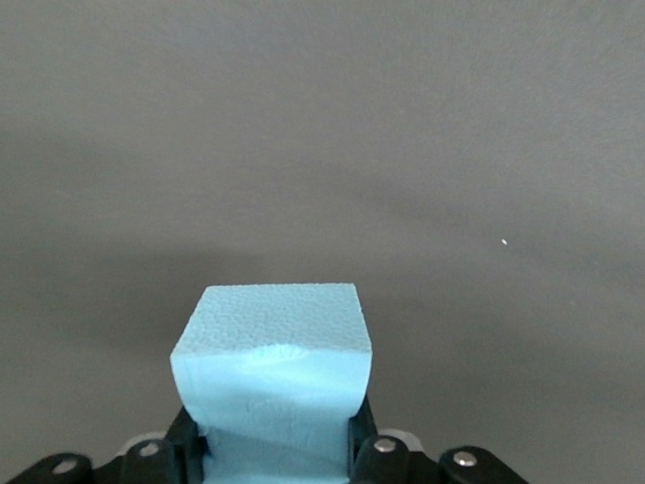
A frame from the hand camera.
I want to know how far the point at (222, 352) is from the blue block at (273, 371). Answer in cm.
~1.4cm.
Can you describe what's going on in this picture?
A gripper with black jaws is holding a pale blue block with a slightly textured top. Behind it is a plain grey surface with soft shadows and a tiny white speck off to the right.
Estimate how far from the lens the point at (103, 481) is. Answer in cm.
~10.8cm.
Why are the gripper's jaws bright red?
They aren't red; they're black.
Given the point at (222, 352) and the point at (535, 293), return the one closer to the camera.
The point at (222, 352).
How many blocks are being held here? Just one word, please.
One
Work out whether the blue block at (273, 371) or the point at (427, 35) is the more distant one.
The point at (427, 35).
